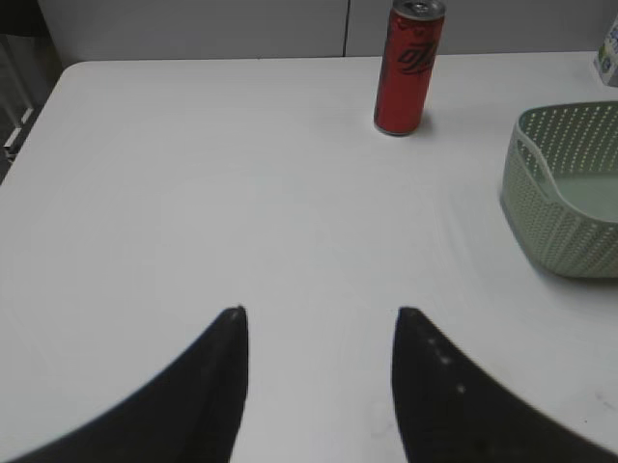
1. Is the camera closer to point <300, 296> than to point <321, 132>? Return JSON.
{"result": true}
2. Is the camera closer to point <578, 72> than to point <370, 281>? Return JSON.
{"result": false}
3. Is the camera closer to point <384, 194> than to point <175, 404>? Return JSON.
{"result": false}
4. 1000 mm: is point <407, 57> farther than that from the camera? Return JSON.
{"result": false}
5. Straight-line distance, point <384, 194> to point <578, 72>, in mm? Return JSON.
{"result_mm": 379}
